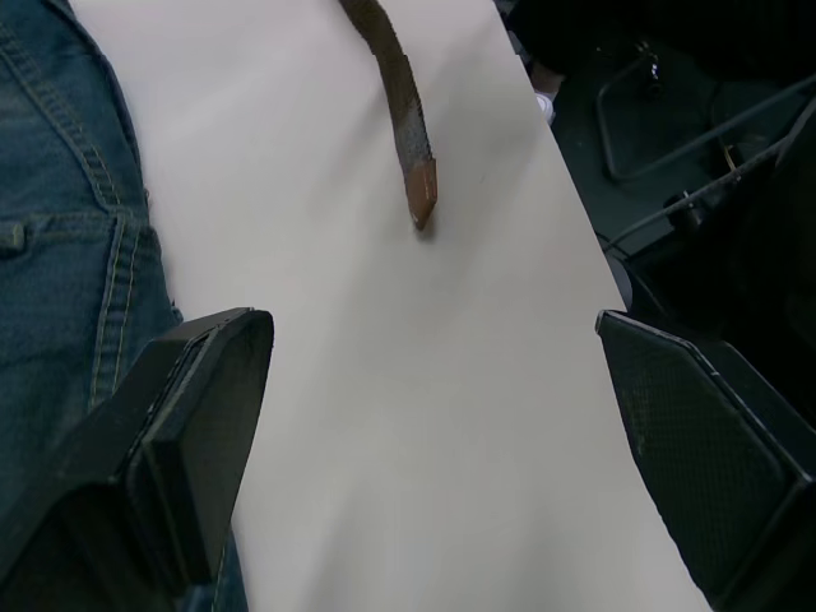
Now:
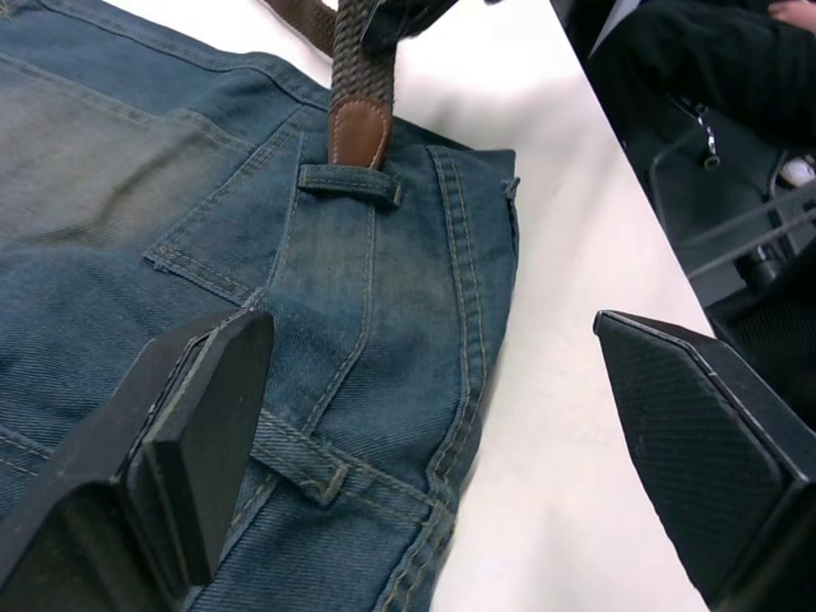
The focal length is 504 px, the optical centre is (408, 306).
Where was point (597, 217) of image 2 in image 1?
[526, 198]
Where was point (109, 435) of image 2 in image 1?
on the gripper
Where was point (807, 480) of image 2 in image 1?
on the gripper
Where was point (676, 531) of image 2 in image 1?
on the gripper
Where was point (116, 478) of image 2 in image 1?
on the gripper
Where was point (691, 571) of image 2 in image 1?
on the gripper
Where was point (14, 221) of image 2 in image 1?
out of view
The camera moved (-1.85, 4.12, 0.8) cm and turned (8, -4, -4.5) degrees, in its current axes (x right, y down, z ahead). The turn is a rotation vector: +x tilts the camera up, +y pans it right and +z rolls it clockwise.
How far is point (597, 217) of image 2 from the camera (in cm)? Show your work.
Same point in image 1: (526, 198)
Lens distortion: small
Without the rotation = (526, 198) rotated by (-8, 4, 4.5) degrees = (567, 279)
Shift in y = 279 - 217 = 62 px
Pixels from centre = 279 - 306 = -27 px
Depth = (focal length * move down - pixels from centre * move ahead) / shift = (504 * 4.12 - (-27) * 0.8) / 62 = (2076.48 - (-21.6)) / 62 = 2098.08 / 62 = 33.8 cm
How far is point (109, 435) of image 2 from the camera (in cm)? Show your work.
Same point in image 1: it moves with the camera, so can't triangulate
Depth by eye ~ 5.8 cm
